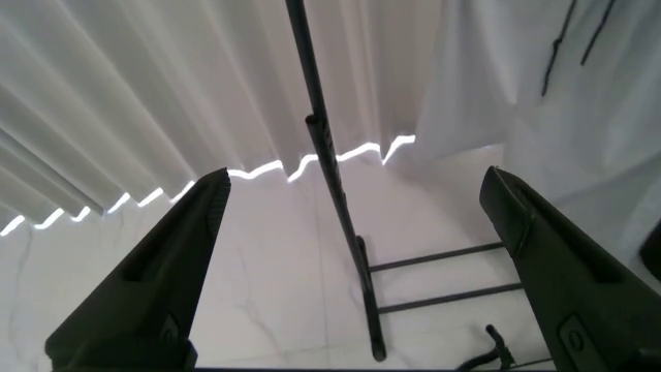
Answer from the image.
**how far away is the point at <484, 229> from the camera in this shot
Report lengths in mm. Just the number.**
1139

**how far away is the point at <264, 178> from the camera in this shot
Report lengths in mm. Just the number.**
1473

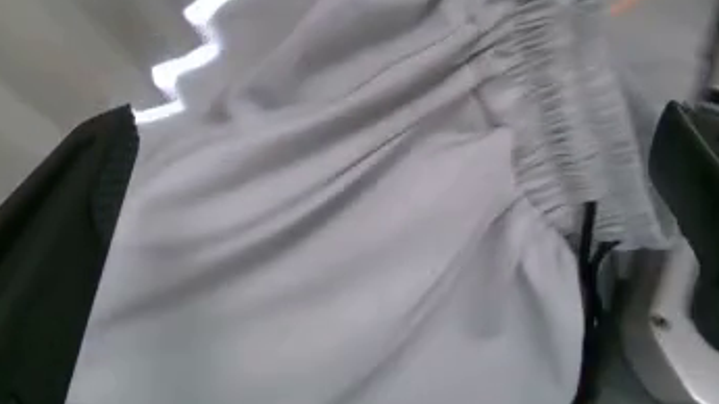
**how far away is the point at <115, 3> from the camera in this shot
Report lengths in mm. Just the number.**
1356

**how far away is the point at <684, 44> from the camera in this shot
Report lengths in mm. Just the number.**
1258

